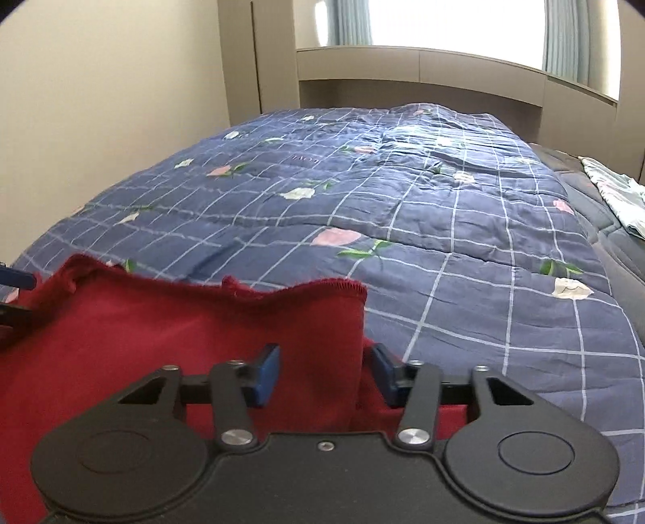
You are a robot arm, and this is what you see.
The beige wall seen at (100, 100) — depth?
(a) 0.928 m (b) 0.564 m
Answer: (a)
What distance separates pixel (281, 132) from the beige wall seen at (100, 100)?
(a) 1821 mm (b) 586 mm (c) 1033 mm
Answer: (c)
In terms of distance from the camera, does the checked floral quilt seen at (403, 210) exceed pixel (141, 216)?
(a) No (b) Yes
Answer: (a)
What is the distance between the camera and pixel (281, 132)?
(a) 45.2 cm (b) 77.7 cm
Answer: (b)
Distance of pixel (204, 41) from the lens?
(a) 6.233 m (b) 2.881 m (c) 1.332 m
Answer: (c)
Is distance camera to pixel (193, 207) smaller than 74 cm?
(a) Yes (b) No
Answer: (a)
